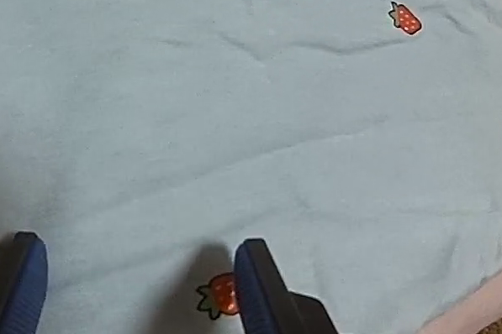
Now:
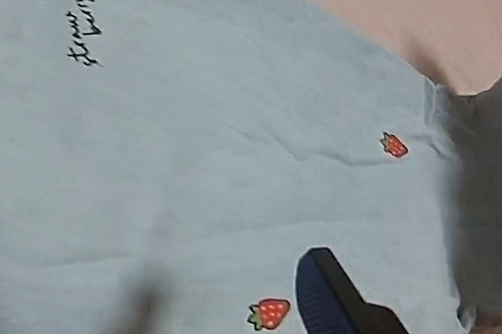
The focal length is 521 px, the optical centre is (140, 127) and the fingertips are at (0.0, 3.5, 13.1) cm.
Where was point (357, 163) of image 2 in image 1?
[352, 49]
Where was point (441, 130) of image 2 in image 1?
out of view
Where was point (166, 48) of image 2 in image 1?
out of view
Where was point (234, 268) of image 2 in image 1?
[166, 240]
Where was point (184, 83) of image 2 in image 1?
out of view
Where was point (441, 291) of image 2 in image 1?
[480, 206]
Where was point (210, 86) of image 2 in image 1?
out of view
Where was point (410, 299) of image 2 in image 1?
[434, 225]
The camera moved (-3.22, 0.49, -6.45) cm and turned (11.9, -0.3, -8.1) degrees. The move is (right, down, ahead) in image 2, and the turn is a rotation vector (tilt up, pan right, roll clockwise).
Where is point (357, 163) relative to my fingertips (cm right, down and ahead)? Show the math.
Same point in image 1: (352, 49)
Lens distortion: too large to triangulate
Depth by eye ≈ 23.2 cm
Right of the camera ≈ 10.3 cm
Down from the camera ≈ 1.7 cm
Offset = (right, down, depth) - fingertips = (10.3, 1.7, 23.2) - (0.0, 3.5, 13.1) = (10.3, -1.8, 10.1) cm
Between the fingers? no
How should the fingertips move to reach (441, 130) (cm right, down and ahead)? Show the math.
Same point in image 1: out of view, so can't triangulate
Depth by eye ≈ 28.3 cm
Right of the camera ≈ 18.6 cm
Down from the camera ≈ 0.2 cm
Offset = (right, down, depth) - fingertips = (18.6, 0.2, 28.3) - (0.0, 3.5, 13.1) = (18.6, -3.3, 15.2) cm
Between the fingers? no
